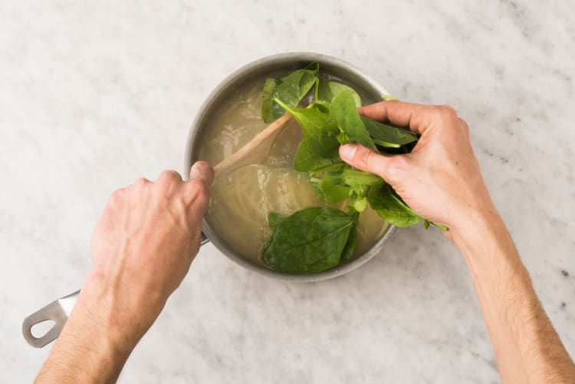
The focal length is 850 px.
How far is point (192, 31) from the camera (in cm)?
85.8
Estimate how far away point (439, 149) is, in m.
0.711
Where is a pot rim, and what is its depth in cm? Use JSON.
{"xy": [195, 134], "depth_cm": 75.4}
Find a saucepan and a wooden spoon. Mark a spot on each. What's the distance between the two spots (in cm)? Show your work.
Saucepan: pixel (191, 157), depth ≈ 75.4 cm
Wooden spoon: pixel (252, 149), depth ≈ 76.1 cm
Gap across the image ≈ 5.4 cm
Depth gap = 76.1 − 75.4 = 0.7 cm
Distance = √(gap across the image² + depth gap²) = √(5.4² + 0.7²) = 5.4 cm
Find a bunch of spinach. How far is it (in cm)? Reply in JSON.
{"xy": [330, 171], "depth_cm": 74.0}
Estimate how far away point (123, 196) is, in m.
0.723
